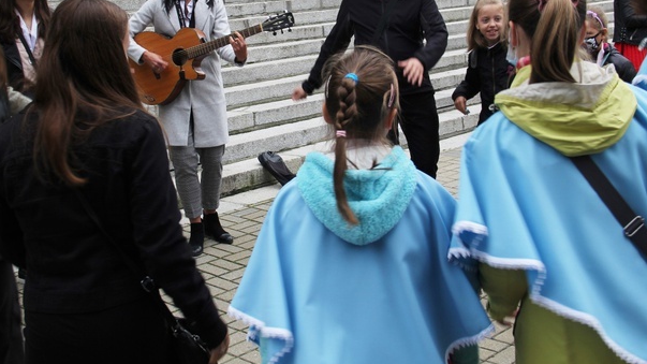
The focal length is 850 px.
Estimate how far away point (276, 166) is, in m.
7.000
